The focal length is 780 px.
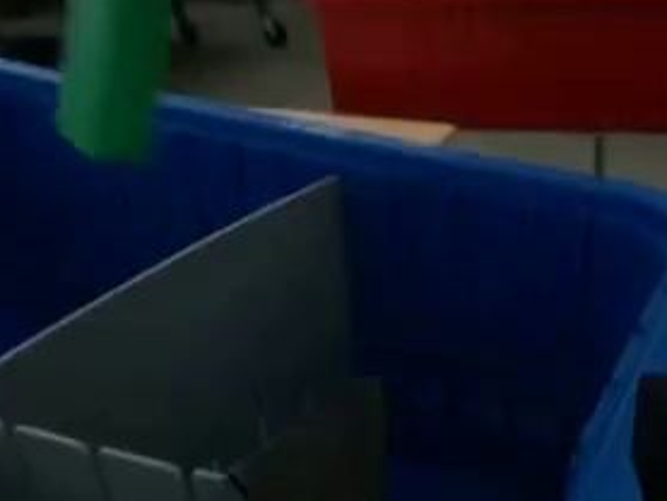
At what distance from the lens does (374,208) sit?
399mm

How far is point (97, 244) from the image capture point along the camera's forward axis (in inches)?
21.31

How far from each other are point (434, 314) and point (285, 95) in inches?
122.15

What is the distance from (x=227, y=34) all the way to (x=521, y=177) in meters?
4.319

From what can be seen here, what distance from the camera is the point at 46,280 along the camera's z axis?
59.9 cm

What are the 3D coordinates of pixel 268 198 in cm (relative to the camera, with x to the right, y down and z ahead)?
(-3.4, -2.8, 43.4)

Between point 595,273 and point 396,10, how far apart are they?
0.827 meters

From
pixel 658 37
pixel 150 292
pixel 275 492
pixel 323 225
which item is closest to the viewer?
pixel 275 492

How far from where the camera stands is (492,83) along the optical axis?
109.2cm

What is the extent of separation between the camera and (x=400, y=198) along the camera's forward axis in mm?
388

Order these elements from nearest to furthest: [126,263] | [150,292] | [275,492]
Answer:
1. [275,492]
2. [150,292]
3. [126,263]

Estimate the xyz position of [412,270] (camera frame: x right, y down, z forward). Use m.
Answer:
(0.042, 0.011, 0.402)

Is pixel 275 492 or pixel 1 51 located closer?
pixel 275 492

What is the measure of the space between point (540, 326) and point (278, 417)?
0.149 meters

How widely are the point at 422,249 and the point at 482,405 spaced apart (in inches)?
3.67

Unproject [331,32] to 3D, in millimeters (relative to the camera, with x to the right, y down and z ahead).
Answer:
(0, -313, 1146)

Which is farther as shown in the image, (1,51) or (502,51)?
(1,51)

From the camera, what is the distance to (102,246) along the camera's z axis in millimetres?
539

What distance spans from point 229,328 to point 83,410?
7.7 centimetres

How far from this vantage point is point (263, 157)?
1.385ft

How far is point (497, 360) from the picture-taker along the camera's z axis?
39.2 cm

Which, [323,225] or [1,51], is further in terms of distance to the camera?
[1,51]

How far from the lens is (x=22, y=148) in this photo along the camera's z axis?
540mm
